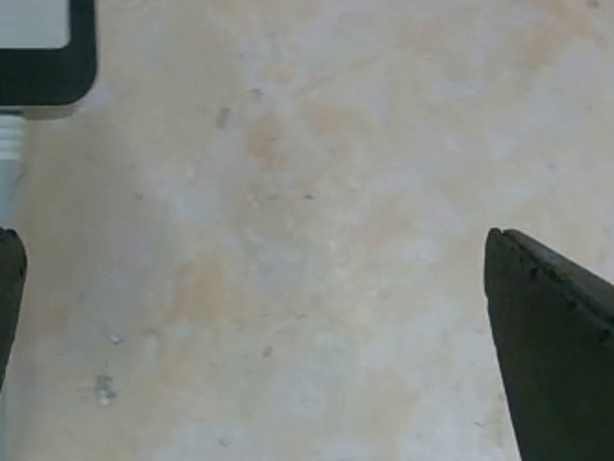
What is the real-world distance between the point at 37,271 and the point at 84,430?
4.6 cm

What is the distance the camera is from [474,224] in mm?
270

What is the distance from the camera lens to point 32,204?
0.713 ft

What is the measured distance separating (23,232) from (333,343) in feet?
0.326

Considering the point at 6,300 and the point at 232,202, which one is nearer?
the point at 6,300

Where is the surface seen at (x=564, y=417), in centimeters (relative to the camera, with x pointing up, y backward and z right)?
(-2.6, -11.8, 3.6)

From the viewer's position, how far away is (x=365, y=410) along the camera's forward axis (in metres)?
0.257

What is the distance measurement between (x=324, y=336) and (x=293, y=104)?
72mm

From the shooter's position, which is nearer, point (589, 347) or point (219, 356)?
point (589, 347)

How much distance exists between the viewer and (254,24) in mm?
239

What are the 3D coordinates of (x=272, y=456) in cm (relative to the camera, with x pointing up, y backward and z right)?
(-6.7, -24.7, -1.1)

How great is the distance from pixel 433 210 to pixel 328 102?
0.050 metres

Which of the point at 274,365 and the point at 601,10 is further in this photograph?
the point at 601,10

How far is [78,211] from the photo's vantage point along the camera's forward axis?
0.730ft

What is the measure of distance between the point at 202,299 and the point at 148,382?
28mm

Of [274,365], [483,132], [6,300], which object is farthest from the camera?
[483,132]

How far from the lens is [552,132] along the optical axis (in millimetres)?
280

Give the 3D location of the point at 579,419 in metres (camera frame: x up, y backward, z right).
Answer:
(-0.025, -0.113, 0.036)

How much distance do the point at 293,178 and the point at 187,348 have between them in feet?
0.196

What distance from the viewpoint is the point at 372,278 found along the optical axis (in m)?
0.257

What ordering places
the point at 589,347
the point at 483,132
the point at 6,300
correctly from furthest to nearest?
the point at 483,132 → the point at 6,300 → the point at 589,347

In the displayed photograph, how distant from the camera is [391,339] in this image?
0.852 feet

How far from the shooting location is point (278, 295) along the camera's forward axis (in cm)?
24.5
